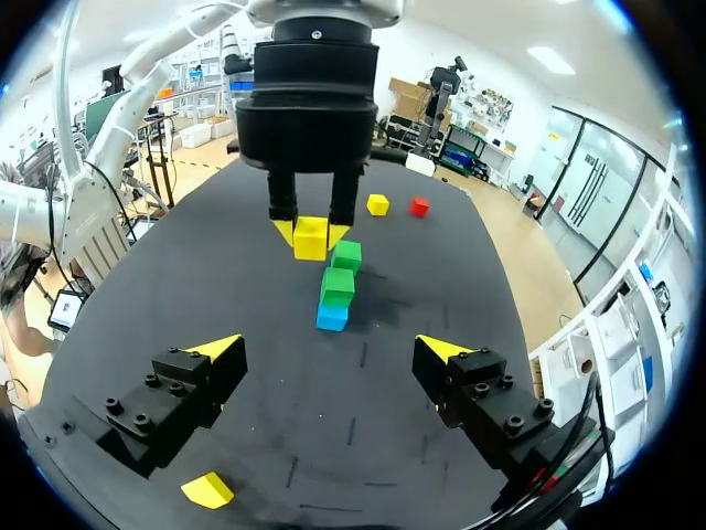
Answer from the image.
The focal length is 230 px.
Guess how far the blue cube @ <331, 317> is from the lens. [cm]
Around 24.2 centimetres
What is the depth value of the held yellow cube @ <310, 237> (cm)?
Around 20.9 centimetres
Distance to the green cubes @ <338, 285> exceeds distance to point <217, 362> by how much (cm)?
Around 15.8 centimetres
Find the depth of point <487, 387>. [cm]
Around 5.6 centimetres
Could you tell me how far apart the green cubes @ <338, 285> and the blue cube @ <331, 317> really are (cm)?
Around 3.7 centimetres
Is point <386, 420> nearer the camera than point <509, 276>, or is it the reverse?
Point <386, 420>
